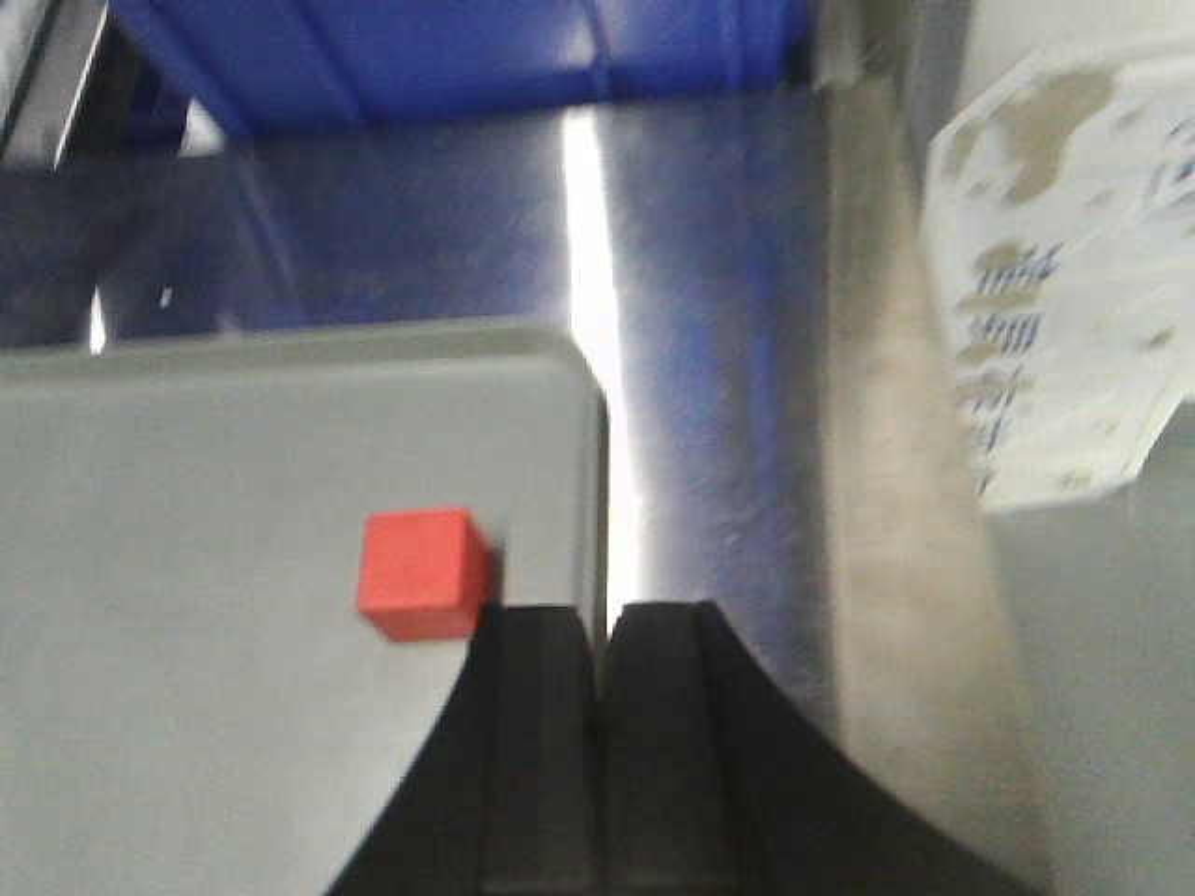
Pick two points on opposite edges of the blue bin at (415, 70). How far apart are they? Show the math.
Actual span ≈ 31.7 cm
Edges: (161, 70), (783, 70)
Span in pixels = 783 - 161 = 622 px
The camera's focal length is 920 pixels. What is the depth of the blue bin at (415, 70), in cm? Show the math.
Distance = focal length * actual span / span in pixels = 920 * 31.7 / 622 = 46.9 cm
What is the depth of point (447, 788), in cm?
8.2
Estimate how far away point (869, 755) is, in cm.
28.0
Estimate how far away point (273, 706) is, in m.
0.316
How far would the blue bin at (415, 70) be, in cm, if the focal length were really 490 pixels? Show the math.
Distance = focal length * actual span / span in pixels = 490 * 31.7 / 622 = 25.0 cm
